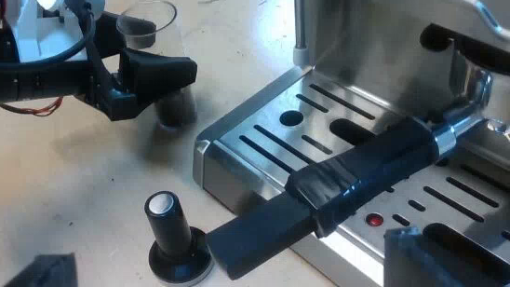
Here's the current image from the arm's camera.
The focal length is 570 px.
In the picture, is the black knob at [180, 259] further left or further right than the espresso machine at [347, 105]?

left

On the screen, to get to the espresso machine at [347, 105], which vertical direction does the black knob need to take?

up

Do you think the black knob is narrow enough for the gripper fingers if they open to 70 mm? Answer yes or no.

yes

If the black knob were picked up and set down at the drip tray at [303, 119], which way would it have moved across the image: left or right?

right

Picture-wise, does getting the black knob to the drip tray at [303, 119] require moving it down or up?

up

